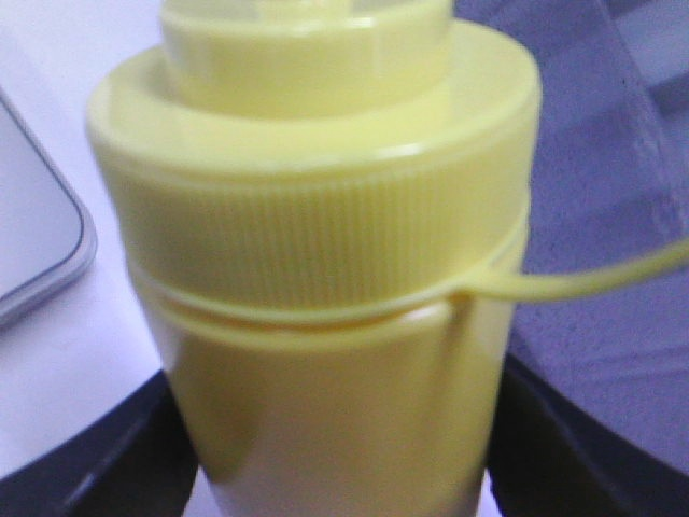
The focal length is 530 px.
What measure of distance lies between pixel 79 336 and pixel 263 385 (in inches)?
8.66

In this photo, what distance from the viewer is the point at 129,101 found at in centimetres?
7.2

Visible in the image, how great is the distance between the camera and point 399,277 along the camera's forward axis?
0.06 meters

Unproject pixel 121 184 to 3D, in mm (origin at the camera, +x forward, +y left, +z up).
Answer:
(63, 26, 7)

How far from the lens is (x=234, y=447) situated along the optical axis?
0.255ft

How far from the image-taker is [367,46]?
69 millimetres

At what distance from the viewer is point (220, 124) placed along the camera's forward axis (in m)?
0.06

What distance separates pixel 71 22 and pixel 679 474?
334 millimetres

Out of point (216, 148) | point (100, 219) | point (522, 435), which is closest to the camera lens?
point (216, 148)

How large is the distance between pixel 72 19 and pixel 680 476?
0.34 m

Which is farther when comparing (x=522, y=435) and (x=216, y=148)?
(x=522, y=435)

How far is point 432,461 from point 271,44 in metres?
0.06

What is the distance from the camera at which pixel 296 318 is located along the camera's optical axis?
62 mm

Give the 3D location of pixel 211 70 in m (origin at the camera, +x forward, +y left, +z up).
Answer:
(0.064, 0.016, 0.021)

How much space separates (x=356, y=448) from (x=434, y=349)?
0.061ft

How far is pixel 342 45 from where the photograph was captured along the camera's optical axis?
0.213ft

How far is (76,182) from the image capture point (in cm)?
27.4

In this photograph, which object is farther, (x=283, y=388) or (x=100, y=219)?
(x=100, y=219)

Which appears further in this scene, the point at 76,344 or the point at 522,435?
the point at 76,344

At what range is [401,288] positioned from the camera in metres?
0.06

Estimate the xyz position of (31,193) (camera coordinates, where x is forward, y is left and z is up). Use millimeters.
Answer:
(222, 128, 22)

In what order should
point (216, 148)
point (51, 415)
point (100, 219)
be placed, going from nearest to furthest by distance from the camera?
point (216, 148) < point (51, 415) < point (100, 219)
